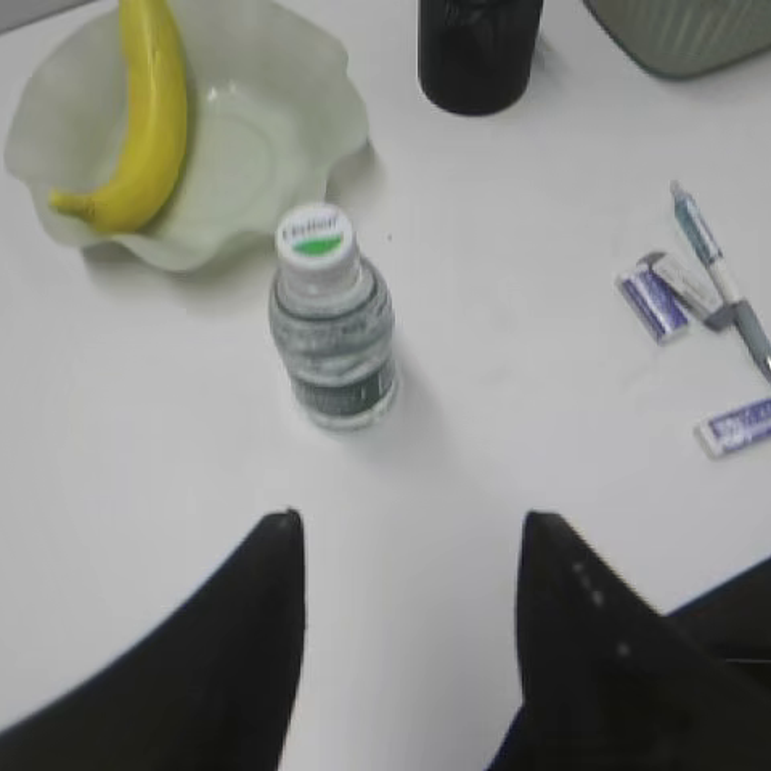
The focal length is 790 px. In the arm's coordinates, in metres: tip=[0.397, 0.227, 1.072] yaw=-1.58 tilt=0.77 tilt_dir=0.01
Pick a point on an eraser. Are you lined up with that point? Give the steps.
Eraser: at (757, 421)
Spot straight below the gripper: (410, 661)
Gap right in the picture: about 0.192 m
Gap up in the picture: about 0.125 m
Picture right, in the arm's axes = (cos(yaw), sin(yaw)) = (cos(-1.58), sin(-1.58)) = (-0.009, -1.000)
Picture up, in the arm's axes = (-sin(yaw), cos(yaw)) = (1.000, -0.009)
Move = gap right * picture right + gap up * picture up = 0.192 * (-0.009, -1.000) + 0.125 * (1.000, -0.009) = (0.123, -0.193) m
Goal = tip + move = (0.397, 0.227) + (0.123, -0.193) = (0.520, 0.034) m
Length of the move = sqrt(0.123^2 + (-0.193)^2) = 0.229 m
Lined up (within 0.02 m)? 0.229 >= 0.02, so no
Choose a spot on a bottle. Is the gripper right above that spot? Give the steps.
Bottle: at (333, 320)
Spot straight below the gripper: (410, 661)
Gap right in the picture: about -0.032 m
Gap up in the picture: about 0.131 m
Picture right, in the arm's axes = (cos(yaw), sin(yaw)) = (cos(-1.58), sin(-1.58)) = (-0.009, -1.000)
Picture up, in the arm's axes = (-sin(yaw), cos(yaw)) = (1.000, -0.009)
Move = gap right * picture right + gap up * picture up = -0.032 * (-0.009, -1.000) + 0.131 * (1.000, -0.009) = (0.131, 0.031) m
Goal = tip + move = (0.397, 0.227) + (0.131, 0.031) = (0.528, 0.258) m
Length of the move = sqrt(0.131^2 + 0.031^2) = 0.135 m
Lined up (within 0.02 m)? 0.135 >= 0.02, so no
